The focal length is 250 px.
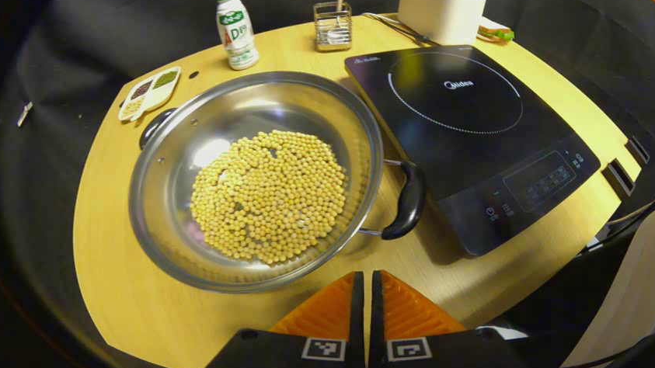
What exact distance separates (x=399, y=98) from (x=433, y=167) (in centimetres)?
11.7

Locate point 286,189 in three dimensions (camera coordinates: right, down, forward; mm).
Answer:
(-47, 7, 278)

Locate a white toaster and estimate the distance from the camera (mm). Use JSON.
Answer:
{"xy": [440, 8], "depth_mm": 353}

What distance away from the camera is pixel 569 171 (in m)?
0.19

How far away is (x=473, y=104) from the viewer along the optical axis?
0.26 m

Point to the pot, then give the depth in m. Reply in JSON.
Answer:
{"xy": [255, 180], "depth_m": 0.287}

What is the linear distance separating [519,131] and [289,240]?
304 mm

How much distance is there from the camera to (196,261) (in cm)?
21.8

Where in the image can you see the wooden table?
[124, 296]

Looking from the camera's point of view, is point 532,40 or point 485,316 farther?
point 532,40

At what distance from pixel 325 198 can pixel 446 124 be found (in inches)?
6.51

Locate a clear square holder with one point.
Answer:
(332,25)

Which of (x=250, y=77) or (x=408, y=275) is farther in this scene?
(x=250, y=77)

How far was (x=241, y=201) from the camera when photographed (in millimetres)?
274

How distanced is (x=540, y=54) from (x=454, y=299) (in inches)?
47.33

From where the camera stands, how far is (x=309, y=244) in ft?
0.79

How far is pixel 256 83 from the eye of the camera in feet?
0.99

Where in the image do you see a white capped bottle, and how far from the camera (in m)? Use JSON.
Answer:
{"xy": [237, 30], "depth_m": 0.377}

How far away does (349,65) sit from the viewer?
333 millimetres

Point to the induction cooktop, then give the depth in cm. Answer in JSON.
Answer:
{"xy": [473, 141], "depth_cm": 23.4}

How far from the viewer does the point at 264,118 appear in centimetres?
32.4

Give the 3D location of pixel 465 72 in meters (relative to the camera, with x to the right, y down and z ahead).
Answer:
(0.205, -0.191, 0.299)

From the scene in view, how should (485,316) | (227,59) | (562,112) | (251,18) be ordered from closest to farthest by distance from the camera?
1. (485,316)
2. (562,112)
3. (227,59)
4. (251,18)
